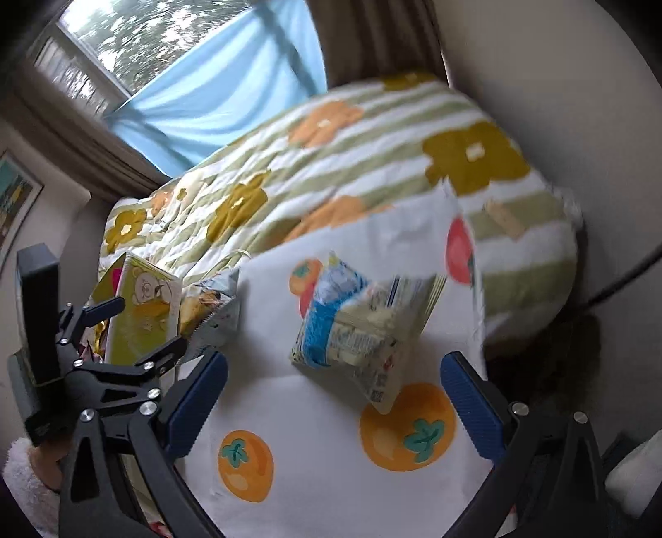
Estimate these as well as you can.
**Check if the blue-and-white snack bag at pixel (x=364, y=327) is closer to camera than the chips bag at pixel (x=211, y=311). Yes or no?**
yes

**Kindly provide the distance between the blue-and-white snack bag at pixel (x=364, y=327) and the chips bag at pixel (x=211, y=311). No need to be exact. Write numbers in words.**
one hundred sixty-nine millimetres

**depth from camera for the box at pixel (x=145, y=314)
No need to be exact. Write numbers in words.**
two hundred ninety-one millimetres

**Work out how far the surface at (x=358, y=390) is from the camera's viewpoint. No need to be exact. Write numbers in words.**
two hundred twenty-one millimetres

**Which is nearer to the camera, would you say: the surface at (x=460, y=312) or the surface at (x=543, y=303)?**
the surface at (x=460, y=312)

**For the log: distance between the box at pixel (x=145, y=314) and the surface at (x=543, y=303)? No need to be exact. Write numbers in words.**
six hundred fifty-three millimetres

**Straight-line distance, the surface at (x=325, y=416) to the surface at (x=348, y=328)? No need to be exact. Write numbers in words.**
one hundred six millimetres

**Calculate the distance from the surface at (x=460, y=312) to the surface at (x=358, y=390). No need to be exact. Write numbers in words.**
one hundred seventeen millimetres

